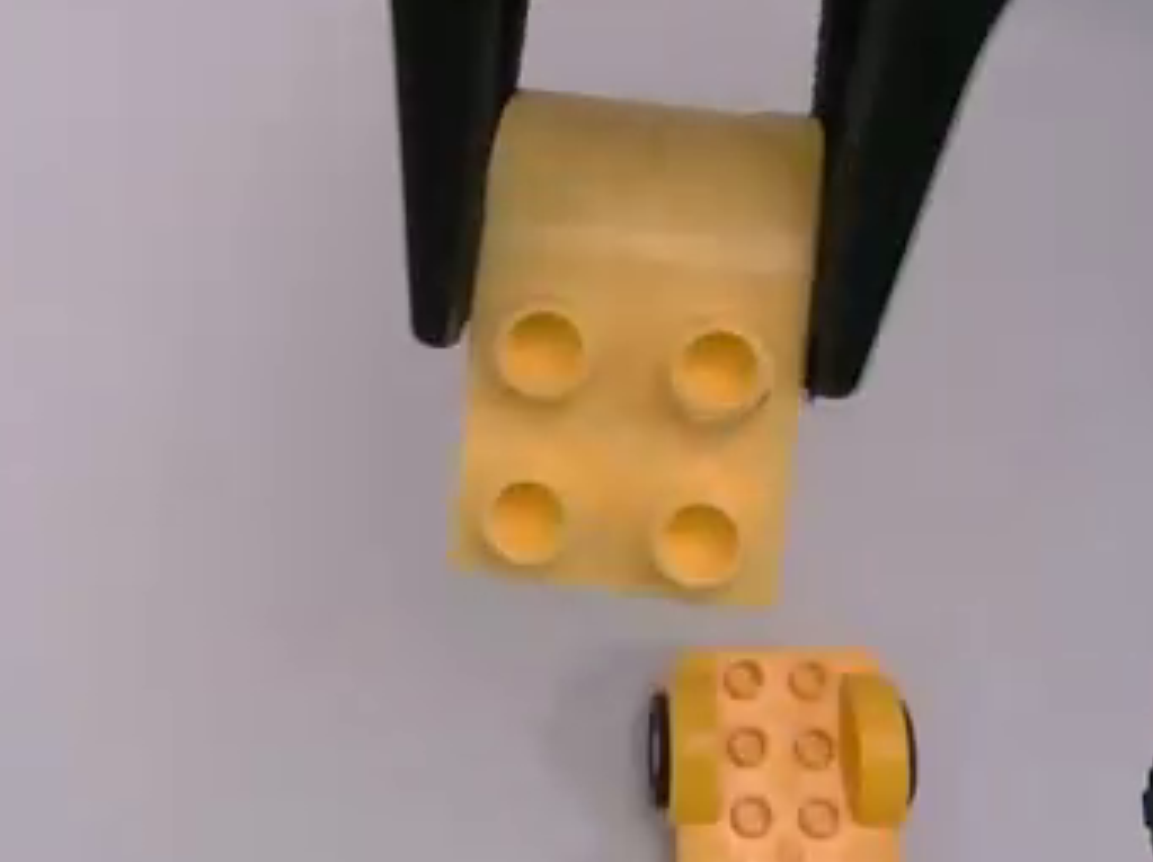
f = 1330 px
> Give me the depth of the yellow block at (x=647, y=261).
~0.123 m
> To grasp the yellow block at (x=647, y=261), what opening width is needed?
~0.030 m
